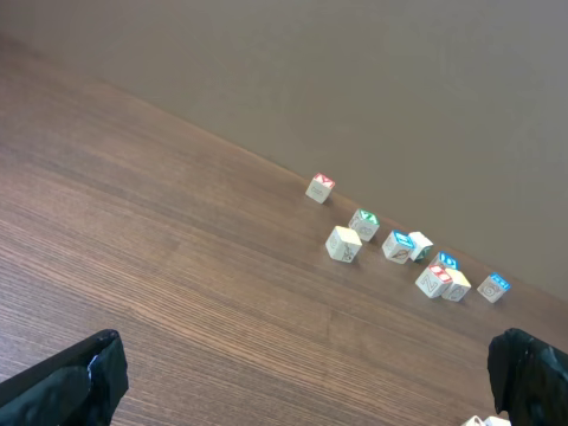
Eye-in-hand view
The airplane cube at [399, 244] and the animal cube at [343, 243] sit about 10.3 centimetres from each other.
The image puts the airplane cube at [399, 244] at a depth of 52.1 centimetres.
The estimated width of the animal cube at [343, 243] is 3.7 centimetres.
